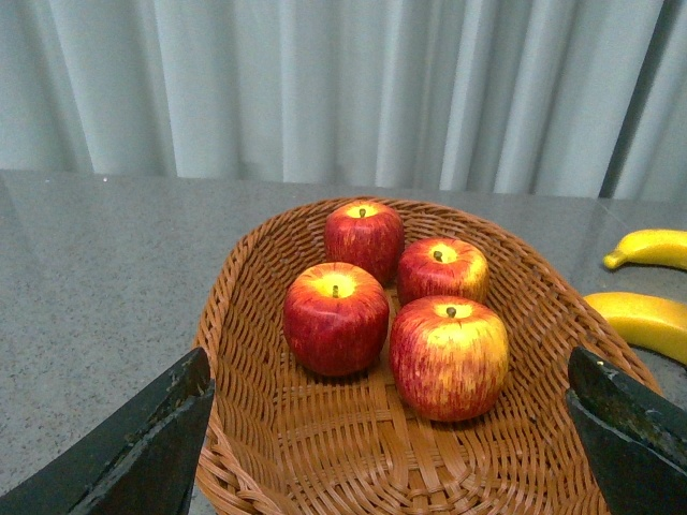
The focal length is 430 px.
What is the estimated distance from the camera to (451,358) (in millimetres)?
223

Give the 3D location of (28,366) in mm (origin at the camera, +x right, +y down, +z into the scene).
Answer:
(-227, 74, 305)

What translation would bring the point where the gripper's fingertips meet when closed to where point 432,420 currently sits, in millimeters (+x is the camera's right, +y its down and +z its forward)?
(45, 73, 155)

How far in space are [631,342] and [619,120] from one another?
15.49 inches

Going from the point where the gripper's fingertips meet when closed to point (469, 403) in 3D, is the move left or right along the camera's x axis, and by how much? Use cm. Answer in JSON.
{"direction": "right", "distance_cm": 5.9}

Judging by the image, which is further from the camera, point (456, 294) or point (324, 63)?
point (324, 63)

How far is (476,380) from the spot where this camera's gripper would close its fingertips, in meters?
0.141

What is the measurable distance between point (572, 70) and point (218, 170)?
53.6 cm

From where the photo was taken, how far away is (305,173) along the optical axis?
657mm

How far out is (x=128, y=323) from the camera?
350 mm

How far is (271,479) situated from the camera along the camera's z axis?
200 millimetres

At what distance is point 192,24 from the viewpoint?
558mm

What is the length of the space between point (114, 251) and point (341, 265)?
29.6 centimetres

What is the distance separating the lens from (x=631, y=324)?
0.341 metres

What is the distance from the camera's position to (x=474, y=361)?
22.2 centimetres

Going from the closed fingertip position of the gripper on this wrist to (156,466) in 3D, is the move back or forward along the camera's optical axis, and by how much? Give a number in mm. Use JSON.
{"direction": "back", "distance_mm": 28}

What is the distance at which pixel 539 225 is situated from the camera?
0.548 metres

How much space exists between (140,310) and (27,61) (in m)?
0.500

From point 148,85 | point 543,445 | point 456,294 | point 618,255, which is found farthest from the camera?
point 148,85

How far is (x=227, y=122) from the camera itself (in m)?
0.641

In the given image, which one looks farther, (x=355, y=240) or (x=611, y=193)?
(x=611, y=193)

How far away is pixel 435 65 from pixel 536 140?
182mm

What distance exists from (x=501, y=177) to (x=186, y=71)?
0.482 metres

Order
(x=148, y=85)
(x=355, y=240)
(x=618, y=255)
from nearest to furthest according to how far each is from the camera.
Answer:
(x=355, y=240)
(x=618, y=255)
(x=148, y=85)

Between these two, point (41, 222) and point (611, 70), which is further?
point (611, 70)

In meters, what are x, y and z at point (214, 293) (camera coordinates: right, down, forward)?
(-0.084, 0.019, 0.279)

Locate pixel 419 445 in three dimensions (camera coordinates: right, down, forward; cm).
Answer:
(4.3, 10.3, 24.2)
